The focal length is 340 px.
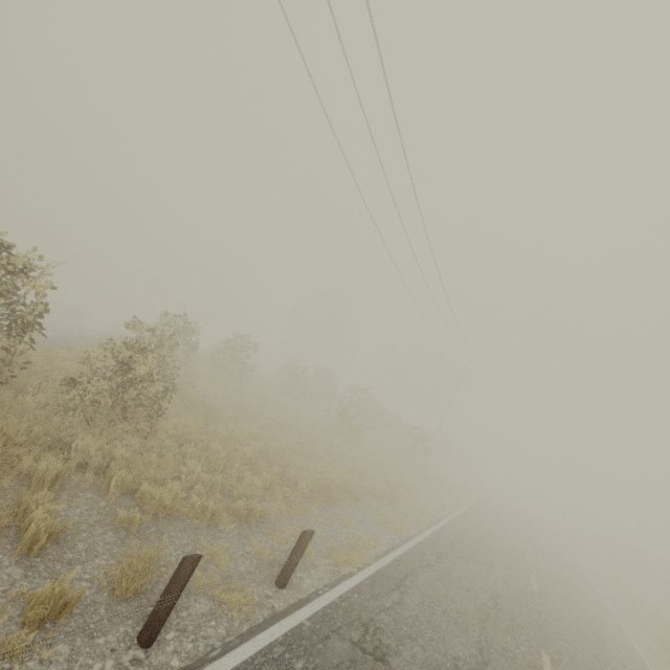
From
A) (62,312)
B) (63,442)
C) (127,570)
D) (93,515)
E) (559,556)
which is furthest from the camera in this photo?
(559,556)

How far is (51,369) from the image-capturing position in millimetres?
8641

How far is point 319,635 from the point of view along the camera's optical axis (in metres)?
4.81

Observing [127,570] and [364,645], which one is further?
[364,645]

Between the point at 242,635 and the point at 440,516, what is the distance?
13.9 metres

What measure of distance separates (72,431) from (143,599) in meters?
3.63

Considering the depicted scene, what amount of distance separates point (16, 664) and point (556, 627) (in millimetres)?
12610

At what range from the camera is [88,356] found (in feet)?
23.9

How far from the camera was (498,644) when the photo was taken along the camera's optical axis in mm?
7043

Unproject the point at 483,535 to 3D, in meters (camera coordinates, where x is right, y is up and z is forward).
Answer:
(7.02, -9.50, 15.88)

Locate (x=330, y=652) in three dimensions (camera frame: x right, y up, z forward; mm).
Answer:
(-65, -4368, 4605)

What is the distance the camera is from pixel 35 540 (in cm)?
394

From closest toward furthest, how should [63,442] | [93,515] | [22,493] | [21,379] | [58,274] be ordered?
[22,493], [93,515], [63,442], [21,379], [58,274]

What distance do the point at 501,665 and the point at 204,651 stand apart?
5.91 metres

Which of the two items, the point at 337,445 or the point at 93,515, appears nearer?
the point at 93,515

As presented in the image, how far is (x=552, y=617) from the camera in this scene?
33.6 feet

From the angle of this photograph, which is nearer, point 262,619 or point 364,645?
point 262,619
